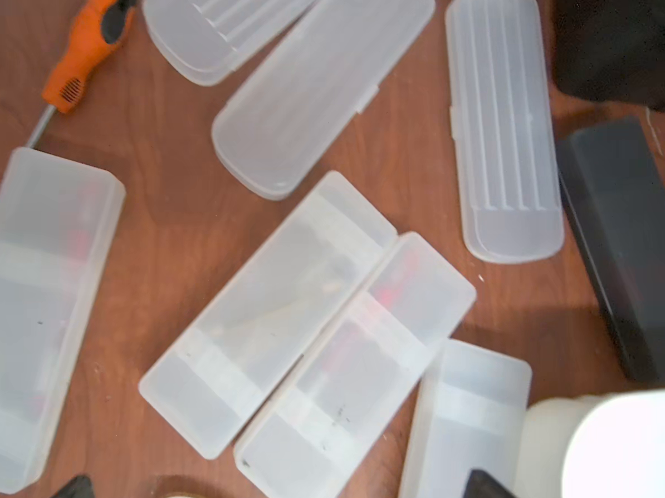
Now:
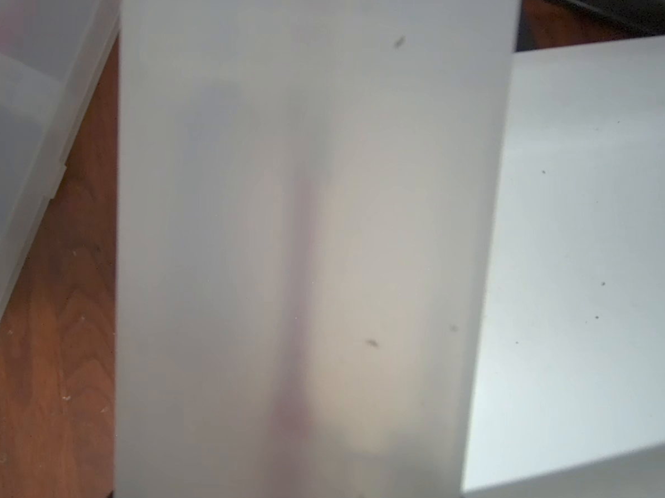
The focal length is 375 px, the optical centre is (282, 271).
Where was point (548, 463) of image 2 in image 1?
out of view
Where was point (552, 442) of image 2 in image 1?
out of view
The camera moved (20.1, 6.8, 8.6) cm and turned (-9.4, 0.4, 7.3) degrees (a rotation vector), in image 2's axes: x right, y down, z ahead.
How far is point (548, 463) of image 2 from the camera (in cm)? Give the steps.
Match in image 1: out of view, so can't triangulate
Depth by eye: about 23.2 cm
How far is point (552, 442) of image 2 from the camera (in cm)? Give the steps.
Match in image 1: out of view, so can't triangulate
Depth by eye: about 23.3 cm
